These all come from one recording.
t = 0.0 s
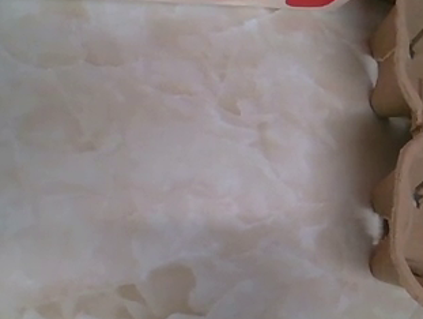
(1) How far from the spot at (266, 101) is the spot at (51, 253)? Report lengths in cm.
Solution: 15.0 centimetres
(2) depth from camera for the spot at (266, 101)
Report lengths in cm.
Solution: 31.2 centimetres
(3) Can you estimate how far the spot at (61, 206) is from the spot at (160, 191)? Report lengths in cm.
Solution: 5.0 centimetres
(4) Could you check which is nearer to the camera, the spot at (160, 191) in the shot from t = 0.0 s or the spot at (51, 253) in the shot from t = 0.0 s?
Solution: The spot at (51, 253) in the shot from t = 0.0 s
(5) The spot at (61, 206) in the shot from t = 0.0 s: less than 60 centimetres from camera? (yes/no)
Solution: Yes
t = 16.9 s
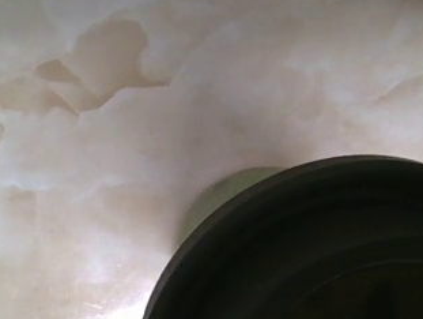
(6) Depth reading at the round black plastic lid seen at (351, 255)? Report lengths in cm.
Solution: 8.2 centimetres
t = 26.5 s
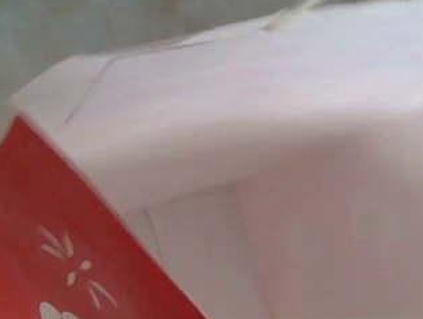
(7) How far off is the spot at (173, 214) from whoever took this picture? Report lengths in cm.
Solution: 36.4 centimetres
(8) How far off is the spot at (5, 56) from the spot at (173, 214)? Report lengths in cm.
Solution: 14.5 centimetres
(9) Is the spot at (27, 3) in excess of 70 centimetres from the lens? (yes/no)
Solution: No
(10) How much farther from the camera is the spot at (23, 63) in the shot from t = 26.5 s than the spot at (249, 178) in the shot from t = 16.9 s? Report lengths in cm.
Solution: 13.2 centimetres
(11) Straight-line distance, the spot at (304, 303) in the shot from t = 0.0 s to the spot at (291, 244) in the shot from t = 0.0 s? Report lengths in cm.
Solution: 3.2 centimetres
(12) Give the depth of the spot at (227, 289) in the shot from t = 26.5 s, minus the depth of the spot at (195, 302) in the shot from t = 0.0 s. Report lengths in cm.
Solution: 12.1 centimetres
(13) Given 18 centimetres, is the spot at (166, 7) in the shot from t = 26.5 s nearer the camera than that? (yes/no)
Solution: No
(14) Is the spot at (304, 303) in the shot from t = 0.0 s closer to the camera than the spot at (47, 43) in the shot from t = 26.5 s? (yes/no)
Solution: Yes
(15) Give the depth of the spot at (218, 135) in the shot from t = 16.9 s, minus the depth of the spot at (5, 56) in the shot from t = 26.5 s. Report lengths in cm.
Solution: -13.2 centimetres
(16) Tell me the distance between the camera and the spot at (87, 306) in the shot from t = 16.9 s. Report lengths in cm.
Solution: 21.0 centimetres
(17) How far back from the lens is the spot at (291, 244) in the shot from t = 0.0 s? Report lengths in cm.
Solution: 29.1 centimetres
